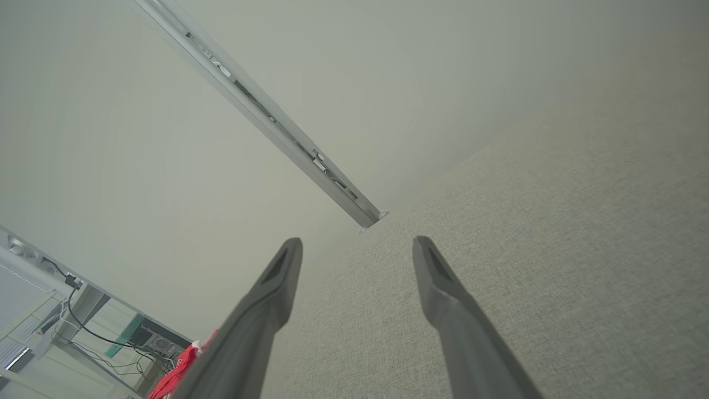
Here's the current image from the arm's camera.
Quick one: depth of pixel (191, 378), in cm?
5.6

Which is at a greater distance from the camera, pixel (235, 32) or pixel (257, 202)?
pixel (257, 202)

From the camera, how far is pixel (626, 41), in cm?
52.6

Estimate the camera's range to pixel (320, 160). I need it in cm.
73.7

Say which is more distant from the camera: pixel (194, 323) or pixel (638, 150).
pixel (194, 323)

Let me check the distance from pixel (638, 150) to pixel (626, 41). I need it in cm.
54.3

